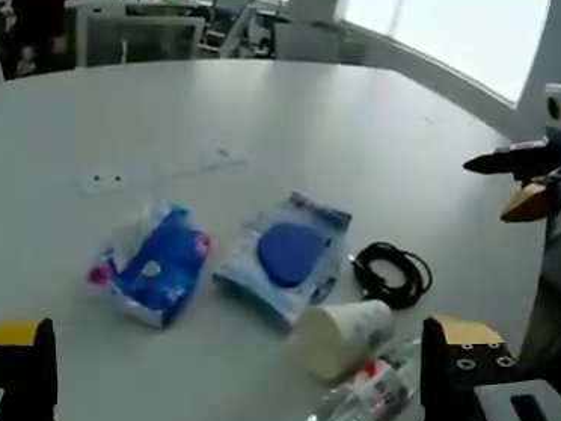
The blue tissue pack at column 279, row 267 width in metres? 0.132 m.
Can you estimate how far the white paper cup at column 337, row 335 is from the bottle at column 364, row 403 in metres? 0.068 m.
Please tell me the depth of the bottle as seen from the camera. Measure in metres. 0.204 m.
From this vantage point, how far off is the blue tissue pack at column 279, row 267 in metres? 0.350 m.
